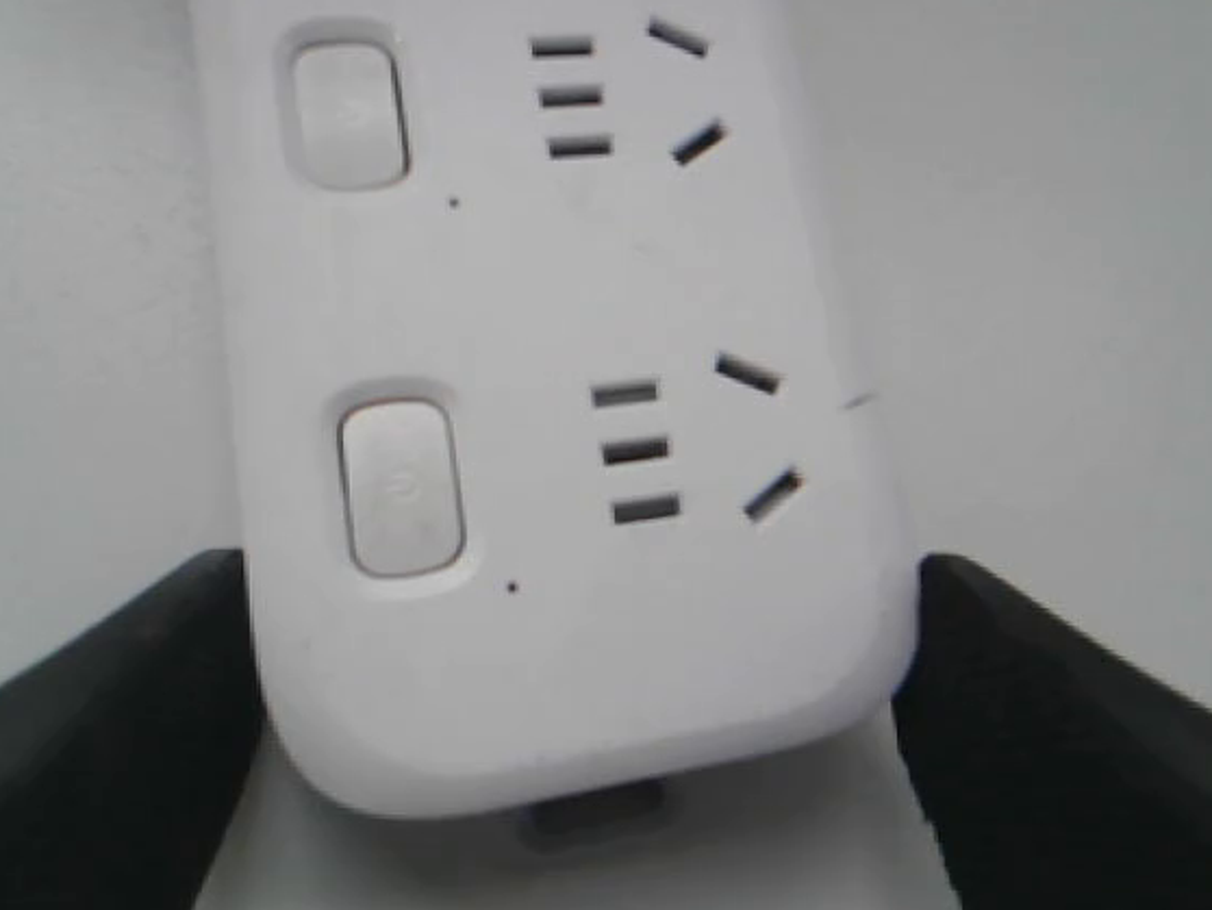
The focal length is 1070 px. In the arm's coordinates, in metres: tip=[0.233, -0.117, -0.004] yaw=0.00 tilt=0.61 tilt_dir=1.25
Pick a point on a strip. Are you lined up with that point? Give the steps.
Strip: pixel (581, 311)
Going straight down, the gripper lands at: (590, 677)
Error right in the image ~ -0.007 m
Error up in the image ~ 0.035 m
Image right, in the arm's axes = (cos(yaw), sin(yaw)) = (cos(0.00), sin(0.00)) = (1.000, 0.000)
Image up, in the arm's axes = (-sin(yaw), cos(yaw)) = (0.000, 1.000)
Move = error right * image right + error up * image up = -0.007 * (1.000, 0.000) + 0.035 * (0.000, 1.000) = (-0.007, 0.035) m
Target = tip + move = (0.233, -0.117) + (-0.007, 0.035) = (0.226, -0.082) m
Distance to move = sqrt((-0.007)**2 + 0.035**2) = 0.036 m
Lined up (within 0.02 m)? 0.036 >= 0.02, so no
